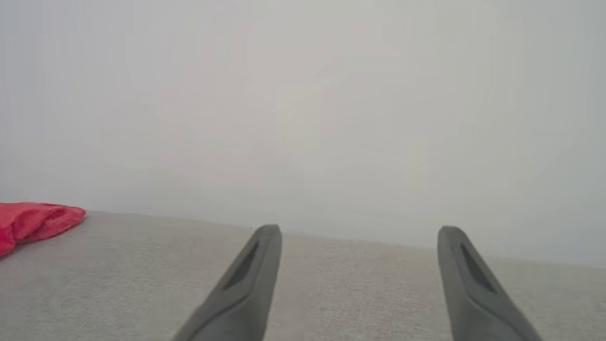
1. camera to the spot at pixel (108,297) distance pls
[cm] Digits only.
36.8
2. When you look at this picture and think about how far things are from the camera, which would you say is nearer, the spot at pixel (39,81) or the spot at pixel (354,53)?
spot at pixel (354,53)
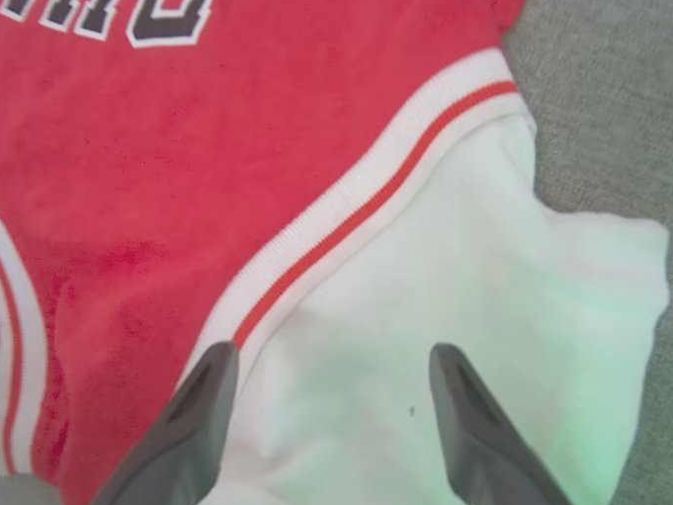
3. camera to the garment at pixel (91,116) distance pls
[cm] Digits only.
17.5
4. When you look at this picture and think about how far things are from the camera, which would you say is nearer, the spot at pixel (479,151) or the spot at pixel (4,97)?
spot at pixel (479,151)
